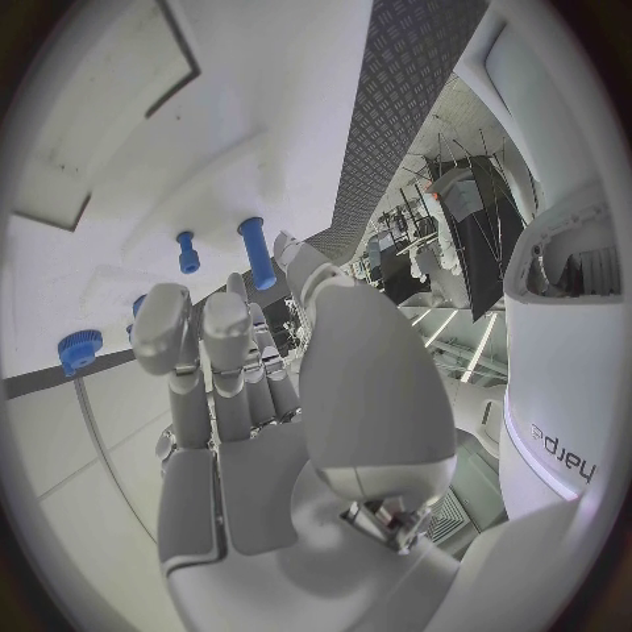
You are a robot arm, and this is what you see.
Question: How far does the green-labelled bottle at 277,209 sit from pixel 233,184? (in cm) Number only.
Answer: not in view

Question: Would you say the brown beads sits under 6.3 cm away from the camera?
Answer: can't see any brown beads

